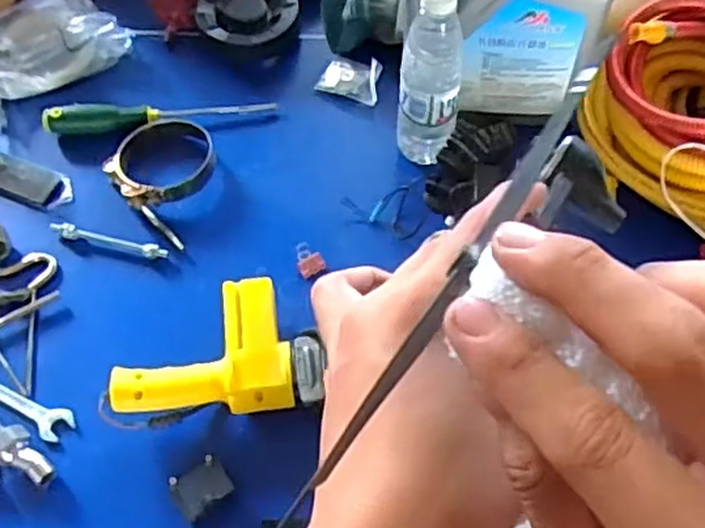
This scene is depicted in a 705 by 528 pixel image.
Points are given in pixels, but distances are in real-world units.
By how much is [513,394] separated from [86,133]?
2.641 ft

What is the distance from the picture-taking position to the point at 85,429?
69.0cm

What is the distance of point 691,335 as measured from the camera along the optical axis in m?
0.151

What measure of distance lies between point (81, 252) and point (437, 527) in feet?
2.166

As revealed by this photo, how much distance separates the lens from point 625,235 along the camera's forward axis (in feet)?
2.608

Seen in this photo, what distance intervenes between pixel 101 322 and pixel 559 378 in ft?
2.181

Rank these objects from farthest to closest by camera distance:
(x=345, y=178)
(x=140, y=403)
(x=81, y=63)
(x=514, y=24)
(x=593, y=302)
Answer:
(x=81, y=63) > (x=345, y=178) > (x=514, y=24) > (x=140, y=403) > (x=593, y=302)

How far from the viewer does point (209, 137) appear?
2.728ft

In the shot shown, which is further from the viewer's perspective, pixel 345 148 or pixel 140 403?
pixel 345 148

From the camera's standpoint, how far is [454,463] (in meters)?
0.215

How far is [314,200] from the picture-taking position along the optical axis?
32.37 inches

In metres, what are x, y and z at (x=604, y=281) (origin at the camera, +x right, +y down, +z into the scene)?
(0.056, 0.004, 0.161)

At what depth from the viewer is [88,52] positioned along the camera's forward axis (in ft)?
3.033

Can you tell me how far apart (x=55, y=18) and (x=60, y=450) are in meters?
0.543

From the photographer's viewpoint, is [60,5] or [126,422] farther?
[60,5]

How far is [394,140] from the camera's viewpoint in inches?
33.38

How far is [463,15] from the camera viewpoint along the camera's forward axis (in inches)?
28.16

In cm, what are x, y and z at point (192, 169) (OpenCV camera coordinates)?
(-17.3, -10.3, 81.5)

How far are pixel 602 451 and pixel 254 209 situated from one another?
68.8 centimetres

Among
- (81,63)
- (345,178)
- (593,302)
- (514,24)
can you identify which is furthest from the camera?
(81,63)

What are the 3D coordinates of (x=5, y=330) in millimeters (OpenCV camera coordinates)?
(-338, 65, 745)

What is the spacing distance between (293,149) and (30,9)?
15.23 inches

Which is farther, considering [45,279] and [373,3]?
[373,3]
